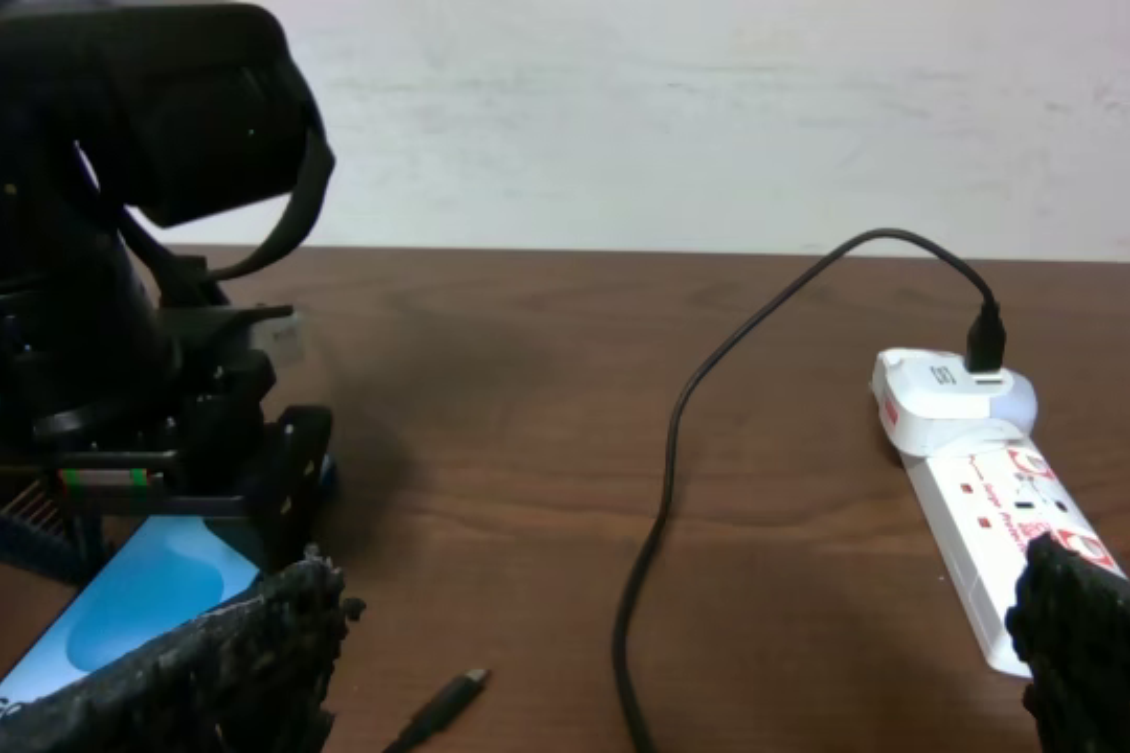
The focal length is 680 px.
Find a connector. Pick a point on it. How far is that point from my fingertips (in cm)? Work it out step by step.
Where the fingertips would meet: at (657, 623), depth ~ 9.5 cm
Connector: at (984, 358), depth ~ 32.7 cm
Ahead = object depth - fingertip depth = 32.7 - 9.5 = 23.2 cm
Right of the fingertips ~ 15.8 cm
Down from the fingertips ~ -4.2 cm
Straight-line distance = sqrt(ahead**2 + right**2 + down**2) = sqrt(23.2**2 + 15.8**2 + (-4.2)**2) = 28.4 cm
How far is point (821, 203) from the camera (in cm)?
57.0
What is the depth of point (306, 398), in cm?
41.8
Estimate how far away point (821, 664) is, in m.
0.26
